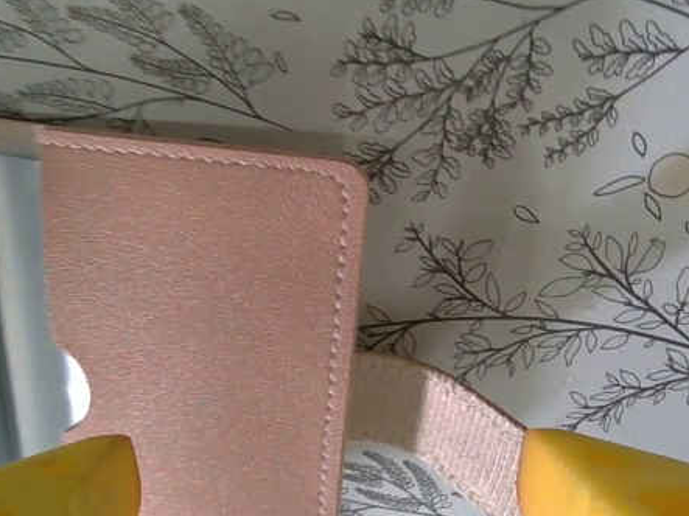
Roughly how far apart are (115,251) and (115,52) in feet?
0.119

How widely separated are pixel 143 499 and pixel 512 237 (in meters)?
0.094

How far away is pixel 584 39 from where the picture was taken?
10.6 cm

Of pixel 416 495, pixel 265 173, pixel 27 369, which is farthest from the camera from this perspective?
pixel 416 495

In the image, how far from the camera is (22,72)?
10.8cm

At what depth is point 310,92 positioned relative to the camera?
110 millimetres

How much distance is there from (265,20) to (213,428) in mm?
78

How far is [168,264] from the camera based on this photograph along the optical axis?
10.9 cm

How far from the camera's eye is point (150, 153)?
0.102 m

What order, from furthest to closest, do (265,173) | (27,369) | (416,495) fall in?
(416,495), (27,369), (265,173)

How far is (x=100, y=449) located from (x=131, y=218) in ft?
0.134

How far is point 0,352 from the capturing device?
0.392 feet

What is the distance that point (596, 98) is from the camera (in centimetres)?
11.0

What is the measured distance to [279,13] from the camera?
104 millimetres

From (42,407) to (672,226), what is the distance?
13.2 cm

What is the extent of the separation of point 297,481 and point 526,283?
0.061 m

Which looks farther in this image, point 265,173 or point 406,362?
point 406,362

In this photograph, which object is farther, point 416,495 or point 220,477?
point 416,495

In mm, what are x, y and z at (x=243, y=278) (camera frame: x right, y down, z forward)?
(-18, 4, 108)

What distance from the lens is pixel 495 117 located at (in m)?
0.111

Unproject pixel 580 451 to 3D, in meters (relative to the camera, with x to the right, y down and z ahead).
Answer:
(0.032, 0.026, 0.083)

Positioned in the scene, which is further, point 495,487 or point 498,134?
point 495,487

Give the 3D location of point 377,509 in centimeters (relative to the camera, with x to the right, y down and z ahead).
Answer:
(0.8, 6.0, 14.9)
